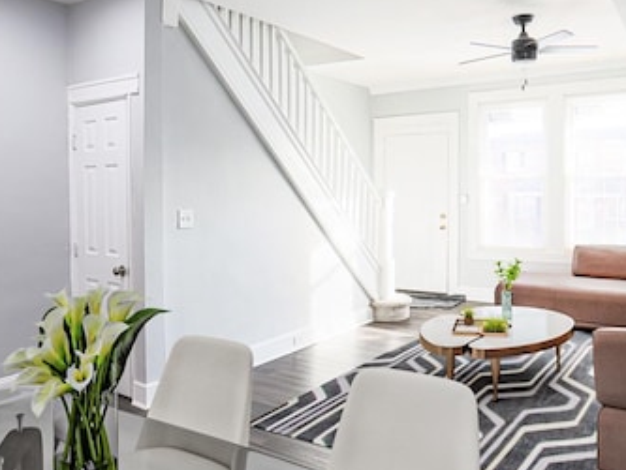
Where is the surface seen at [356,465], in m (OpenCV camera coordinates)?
(0.11, 0.59, 1.58)

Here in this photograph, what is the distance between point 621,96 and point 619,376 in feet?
14.2

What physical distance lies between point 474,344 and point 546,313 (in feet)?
3.79

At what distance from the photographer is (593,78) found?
5928 mm

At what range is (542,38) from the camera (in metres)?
4.56

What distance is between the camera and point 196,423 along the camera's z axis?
195 centimetres

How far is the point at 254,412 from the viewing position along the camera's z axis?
3587 millimetres

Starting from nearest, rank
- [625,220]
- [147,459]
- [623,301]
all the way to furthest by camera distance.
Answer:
[147,459] < [623,301] < [625,220]

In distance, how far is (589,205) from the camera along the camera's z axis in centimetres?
613

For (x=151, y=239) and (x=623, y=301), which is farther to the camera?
(x=623, y=301)

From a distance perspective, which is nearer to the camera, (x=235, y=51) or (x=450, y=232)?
(x=235, y=51)

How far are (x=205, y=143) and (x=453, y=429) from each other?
2.99m

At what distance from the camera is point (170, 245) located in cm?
379

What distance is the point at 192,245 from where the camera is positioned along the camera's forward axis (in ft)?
13.0

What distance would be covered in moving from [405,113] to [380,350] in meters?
3.38

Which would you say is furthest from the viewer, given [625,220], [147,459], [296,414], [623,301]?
[625,220]

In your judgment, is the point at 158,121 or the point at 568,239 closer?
the point at 158,121

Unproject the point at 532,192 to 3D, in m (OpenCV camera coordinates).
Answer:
(2.40, -0.46, 6.44)

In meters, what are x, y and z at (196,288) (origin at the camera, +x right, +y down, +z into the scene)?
(-0.77, 0.35, 4.01)

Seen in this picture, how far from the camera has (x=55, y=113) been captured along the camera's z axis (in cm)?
399

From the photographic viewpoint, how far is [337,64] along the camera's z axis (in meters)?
5.88

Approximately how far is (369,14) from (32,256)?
277 cm

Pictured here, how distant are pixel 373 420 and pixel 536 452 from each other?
1737mm
